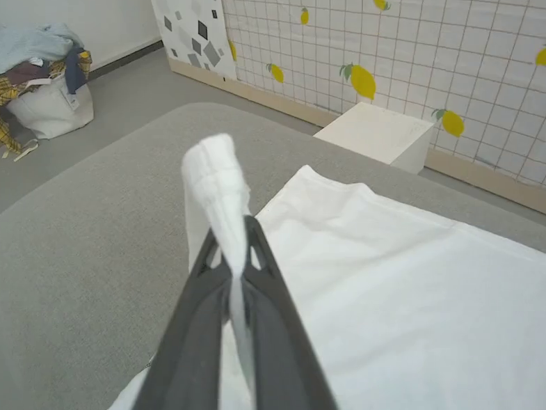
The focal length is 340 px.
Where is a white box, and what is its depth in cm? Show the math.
Location: (382, 133)
Opposite edges: (337, 118), (427, 150)
Size in pixels = sqrt((427 - 337)^2 + (150 - 118)^2) = 96 px
Actual size: about 24.6 cm
Depth = focal length * actual size / size in pixels = 340 * 24.6 / 96 = 87.1 cm
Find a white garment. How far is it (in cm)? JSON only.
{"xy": [481, 342], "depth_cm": 27.7}
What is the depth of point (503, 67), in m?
0.692
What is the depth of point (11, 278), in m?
0.464
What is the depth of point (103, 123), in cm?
160.4
